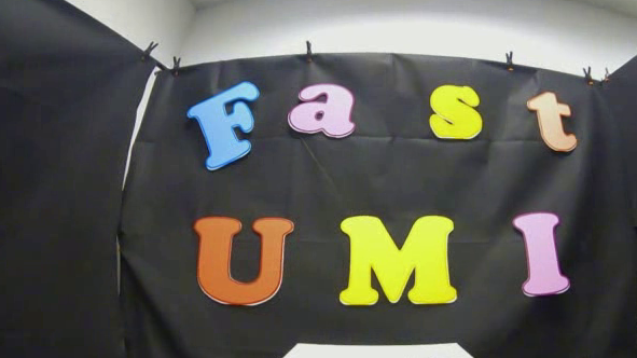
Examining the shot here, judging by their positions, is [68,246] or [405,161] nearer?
[68,246]

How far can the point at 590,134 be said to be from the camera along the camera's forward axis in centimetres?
103.7

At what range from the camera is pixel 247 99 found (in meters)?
1.256

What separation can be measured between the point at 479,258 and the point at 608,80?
1.117 meters

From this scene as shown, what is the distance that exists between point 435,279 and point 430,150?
484mm

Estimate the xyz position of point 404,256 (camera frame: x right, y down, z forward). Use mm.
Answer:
(257, 259, 981)

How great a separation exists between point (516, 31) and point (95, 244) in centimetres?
225.2

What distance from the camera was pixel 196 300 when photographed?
974mm

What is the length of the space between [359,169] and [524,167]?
1.872 ft

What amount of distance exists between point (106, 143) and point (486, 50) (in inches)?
61.05

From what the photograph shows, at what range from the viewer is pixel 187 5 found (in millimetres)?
1999

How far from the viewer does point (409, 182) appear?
107.6cm

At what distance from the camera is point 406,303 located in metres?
0.920

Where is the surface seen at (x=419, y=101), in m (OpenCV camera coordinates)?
(0.354, -0.327, 1.188)

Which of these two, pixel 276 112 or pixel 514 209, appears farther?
pixel 276 112

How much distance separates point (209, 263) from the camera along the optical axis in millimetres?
1015

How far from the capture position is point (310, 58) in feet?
4.338

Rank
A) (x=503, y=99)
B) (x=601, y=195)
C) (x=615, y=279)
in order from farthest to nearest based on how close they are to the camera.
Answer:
1. (x=503, y=99)
2. (x=601, y=195)
3. (x=615, y=279)

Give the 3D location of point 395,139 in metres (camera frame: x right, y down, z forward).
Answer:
(0.253, -0.156, 1.140)

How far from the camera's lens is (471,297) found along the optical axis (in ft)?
2.928

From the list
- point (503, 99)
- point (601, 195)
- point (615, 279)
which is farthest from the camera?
point (503, 99)

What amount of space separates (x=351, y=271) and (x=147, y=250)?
2.210 feet

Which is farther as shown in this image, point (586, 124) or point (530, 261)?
point (586, 124)
